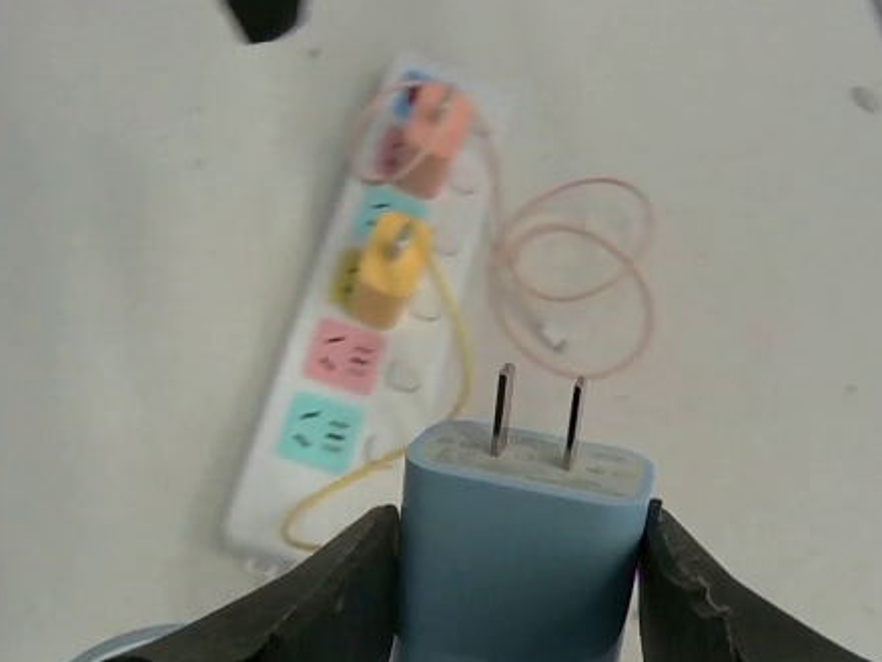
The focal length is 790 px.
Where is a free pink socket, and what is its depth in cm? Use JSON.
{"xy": [345, 356], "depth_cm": 39.2}
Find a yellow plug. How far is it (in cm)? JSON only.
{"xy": [395, 257], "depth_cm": 36.7}
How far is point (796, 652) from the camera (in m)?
0.08
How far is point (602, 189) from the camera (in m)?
0.52
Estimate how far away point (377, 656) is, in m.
0.12
